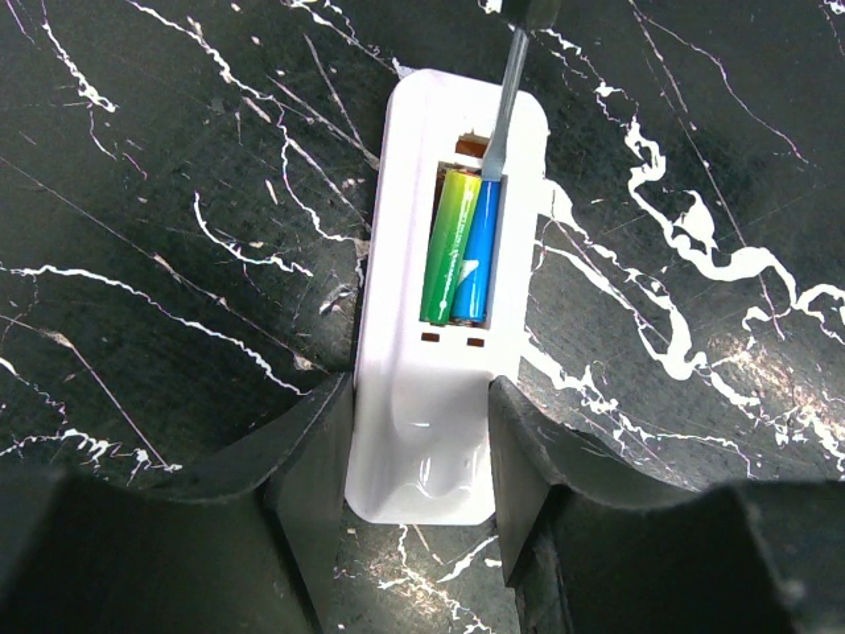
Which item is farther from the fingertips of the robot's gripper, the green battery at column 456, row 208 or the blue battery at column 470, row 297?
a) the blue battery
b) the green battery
b
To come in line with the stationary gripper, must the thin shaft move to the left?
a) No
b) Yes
b
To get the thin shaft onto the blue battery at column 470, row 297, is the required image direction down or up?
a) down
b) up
a
